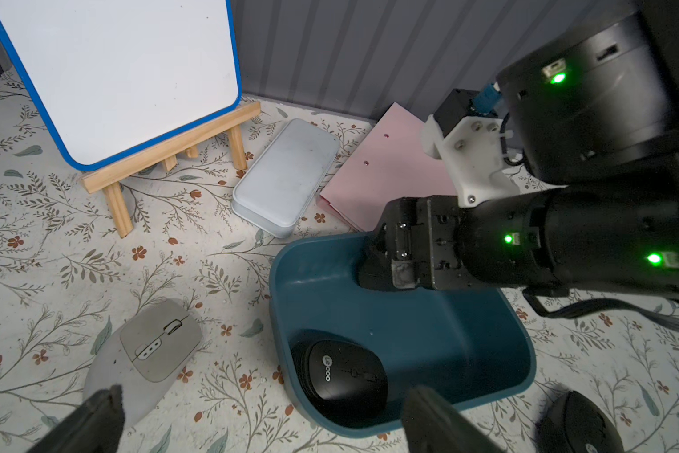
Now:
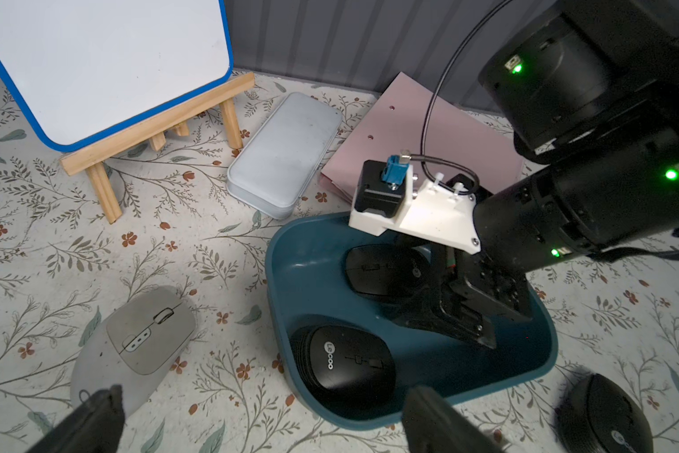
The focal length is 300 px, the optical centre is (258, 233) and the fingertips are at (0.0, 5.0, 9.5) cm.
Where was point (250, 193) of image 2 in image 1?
[253, 213]
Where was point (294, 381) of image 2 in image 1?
[295, 391]
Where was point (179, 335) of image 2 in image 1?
[186, 346]
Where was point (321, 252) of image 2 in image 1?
[320, 271]
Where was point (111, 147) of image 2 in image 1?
[129, 167]
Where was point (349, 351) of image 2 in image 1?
[345, 365]
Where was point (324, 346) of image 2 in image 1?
[322, 359]
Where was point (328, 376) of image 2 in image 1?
[326, 387]
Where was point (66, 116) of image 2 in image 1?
[88, 136]
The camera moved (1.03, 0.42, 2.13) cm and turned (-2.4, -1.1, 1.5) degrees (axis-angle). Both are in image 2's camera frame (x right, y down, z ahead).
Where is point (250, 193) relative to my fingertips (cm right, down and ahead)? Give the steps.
Same point in image 1: (253, 213)
Lens distortion: small
With the camera's turn undone = (253, 213) rotated by (2.4, 1.1, -1.5) degrees = (258, 200)
Disparity in x = 258 - 250 = 8 px, too small to triangulate
Estimated depth ≈ 34.5 cm
Right of the camera ≈ -0.9 cm
Down from the camera ≈ -4.3 cm
Offset = (right, down, depth) - fingertips = (-0.9, -4.3, 34.5) - (0.0, 5.0, 9.5) = (-0.9, -9.3, 25.0) cm
If I closed now, would that point be between the fingertips? no
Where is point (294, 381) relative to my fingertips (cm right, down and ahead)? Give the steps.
Same point in image 1: (295, 391)
Lens distortion: small
With the camera's turn undone = (295, 391) rotated by (2.4, 1.1, -1.5) degrees = (304, 375)
Disparity in x = 304 - 294 = 10 px
Pixels from centre = 304 - 258 = 46 px
Depth = (focal length × move right - pixels from centre × move ahead) / disparity = (300 × 1.03 - 46 × 2.13) / 10 = (309 - 97.98) / 10 = 211.02 / 10 = 21.1 cm
Right of the camera ≈ 2.6 cm
Down from the camera ≈ 9.8 cm
Offset = (right, down, depth) - fingertips = (2.6, 9.8, 21.1) - (0.0, 5.0, 9.5) = (2.6, 4.8, 11.6) cm
If I closed now, would that point be between the fingertips? no
